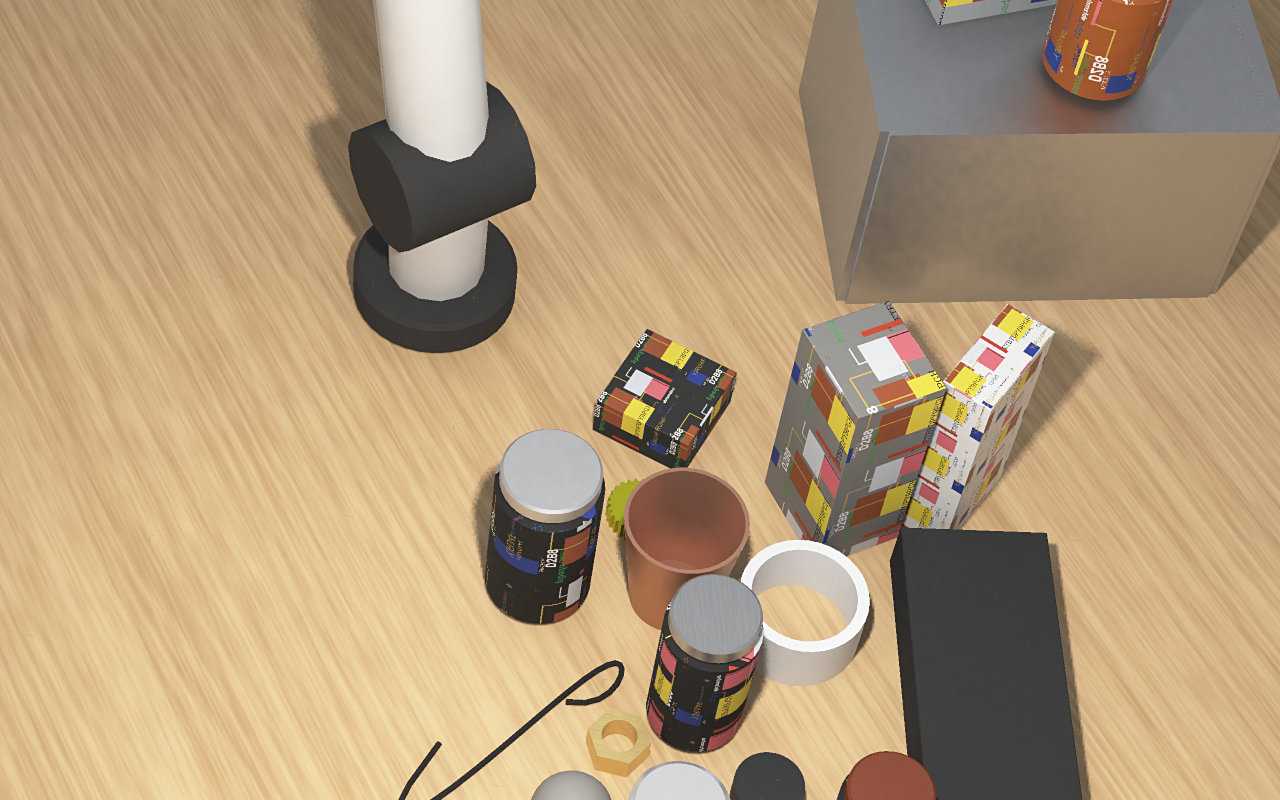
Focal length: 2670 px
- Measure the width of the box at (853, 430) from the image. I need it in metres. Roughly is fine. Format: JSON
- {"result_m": 0.1}
